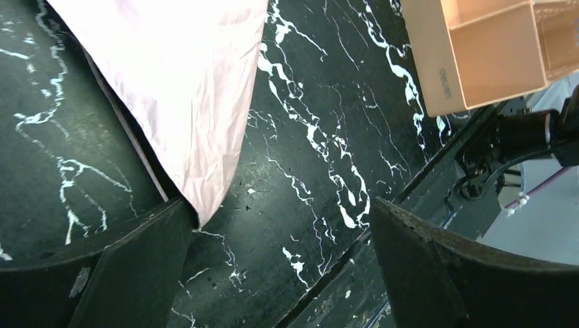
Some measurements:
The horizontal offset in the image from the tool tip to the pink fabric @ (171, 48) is 6.5 cm left.
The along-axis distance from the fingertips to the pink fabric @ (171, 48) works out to 8.6 cm.
